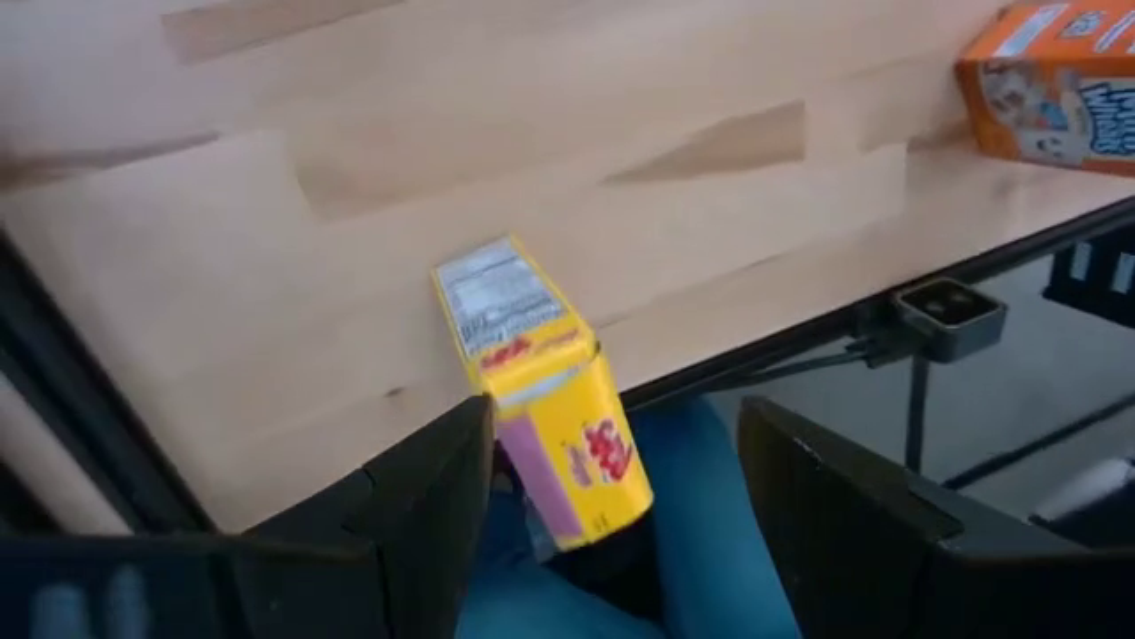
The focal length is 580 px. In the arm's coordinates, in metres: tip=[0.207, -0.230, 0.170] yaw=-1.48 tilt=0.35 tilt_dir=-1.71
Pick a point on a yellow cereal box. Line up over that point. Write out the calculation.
Yellow cereal box: at (529, 352)
Where the gripper would land: (461, 212)
Gap right in the picture ≈ -0.001 m
Gap up in the picture ≈ -0.017 m
Picture right, in the arm's axes = (cos(yaw), sin(yaw)) = (cos(-1.48), sin(-1.48)) = (0.091, -0.996)
Picture up, in the arm's axes = (-sin(yaw), cos(yaw)) = (0.996, 0.091)
Move = gap right × picture right + gap up × picture up = -0.001 × (0.091, -0.996) + (-0.017) × (0.996, 0.091) = (-0.017, -0.001) m
Goal = tip + move = (0.207, -0.230) + (-0.017, -0.001) = (0.190, -0.231) m
Distance to move = √((-0.017)² + (-0.001)²) = 0.017 m
Lined up already (within 0.02 m)? 0.017 < 0.02, so yes
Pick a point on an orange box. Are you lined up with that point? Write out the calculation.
Orange box: at (1047, 70)
Where the gripper would land: (461, 212)
Gap right in the picture ≈ 0.278 m
Gap up in the picture ≈ 0.059 m
Picture right, in the arm's axes = (cos(yaw), sin(yaw)) = (cos(-1.48), sin(-1.48)) = (0.091, -0.996)
Picture up, in the arm's axes = (-sin(yaw), cos(yaw)) = (0.996, 0.091)
Move = gap right × picture right + gap up × picture up = 0.278 × (0.091, -0.996) + 0.059 × (0.996, 0.091) = (0.084, -0.272) m
Goal = tip + move = (0.207, -0.230) + (0.084, -0.272) = (0.291, -0.502) m
Distance to move = √(0.084² + (-0.272)²) = 0.285 m
Lined up (within 0.02 m)? 0.285 ≥ 0.02, so no
